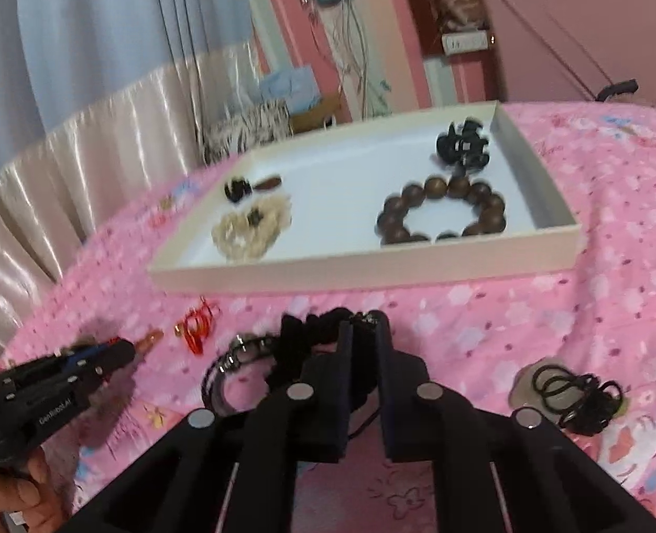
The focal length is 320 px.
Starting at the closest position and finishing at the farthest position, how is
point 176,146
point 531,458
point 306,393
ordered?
point 531,458 < point 306,393 < point 176,146

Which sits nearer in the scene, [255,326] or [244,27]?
[255,326]

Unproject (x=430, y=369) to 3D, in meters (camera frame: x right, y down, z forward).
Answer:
(0.049, 0.051, 0.148)

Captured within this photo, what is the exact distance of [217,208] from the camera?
0.354 m

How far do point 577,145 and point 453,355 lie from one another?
24.6 centimetres

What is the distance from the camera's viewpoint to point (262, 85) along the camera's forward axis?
3.255 ft

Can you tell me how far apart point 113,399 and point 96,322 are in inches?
5.34

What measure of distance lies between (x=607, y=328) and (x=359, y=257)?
146 millimetres

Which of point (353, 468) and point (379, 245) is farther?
point (379, 245)

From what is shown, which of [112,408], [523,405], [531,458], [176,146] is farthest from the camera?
[176,146]

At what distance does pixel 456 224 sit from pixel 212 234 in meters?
0.203

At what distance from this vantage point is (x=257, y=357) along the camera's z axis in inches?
7.38

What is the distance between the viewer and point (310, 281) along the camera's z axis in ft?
0.689

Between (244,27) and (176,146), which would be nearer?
(176,146)

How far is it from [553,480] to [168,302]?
0.297 metres

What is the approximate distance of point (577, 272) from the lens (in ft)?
0.484

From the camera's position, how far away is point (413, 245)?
172 mm

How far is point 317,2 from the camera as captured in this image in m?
0.790

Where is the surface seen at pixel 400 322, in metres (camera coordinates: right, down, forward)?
(0.040, 0.032, 0.177)

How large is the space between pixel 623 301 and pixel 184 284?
0.313 metres

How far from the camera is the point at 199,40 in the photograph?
68.1cm

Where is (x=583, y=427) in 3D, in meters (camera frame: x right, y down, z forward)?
(0.099, 0.068, 0.087)

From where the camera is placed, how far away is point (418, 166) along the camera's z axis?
11.80 inches
